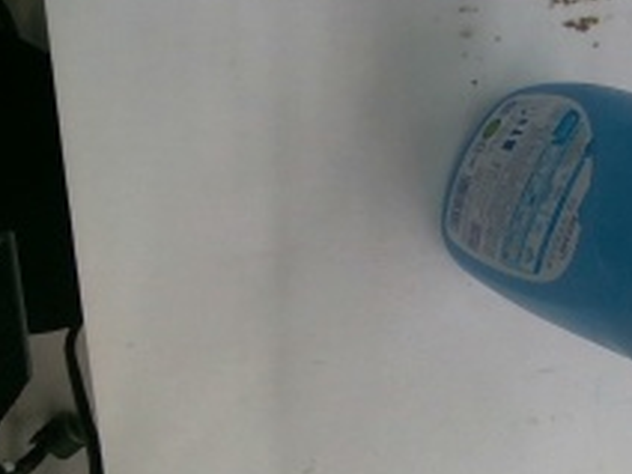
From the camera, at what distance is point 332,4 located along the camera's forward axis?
11.09 inches

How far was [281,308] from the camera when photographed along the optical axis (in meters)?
0.306

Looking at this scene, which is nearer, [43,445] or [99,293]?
[99,293]

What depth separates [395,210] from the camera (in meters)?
0.305

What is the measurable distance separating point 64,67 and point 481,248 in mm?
190

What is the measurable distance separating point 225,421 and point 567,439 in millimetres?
175

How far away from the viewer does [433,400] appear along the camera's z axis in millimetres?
327

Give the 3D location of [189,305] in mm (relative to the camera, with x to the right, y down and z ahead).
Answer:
(-59, 32, 300)

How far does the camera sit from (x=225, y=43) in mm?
279

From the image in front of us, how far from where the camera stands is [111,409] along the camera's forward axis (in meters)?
0.305

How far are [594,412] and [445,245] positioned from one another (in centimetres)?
12.4

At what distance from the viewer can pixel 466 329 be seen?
32.1 cm

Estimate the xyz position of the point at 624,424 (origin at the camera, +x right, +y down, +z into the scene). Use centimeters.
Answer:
(15.8, 9.6, 34.4)

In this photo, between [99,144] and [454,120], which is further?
[454,120]

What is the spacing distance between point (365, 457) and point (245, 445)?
0.196 ft

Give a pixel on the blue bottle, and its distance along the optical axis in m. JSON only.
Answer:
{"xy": [603, 219], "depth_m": 0.186}

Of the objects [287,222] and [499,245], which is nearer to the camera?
[499,245]

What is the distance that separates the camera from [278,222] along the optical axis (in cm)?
29.8
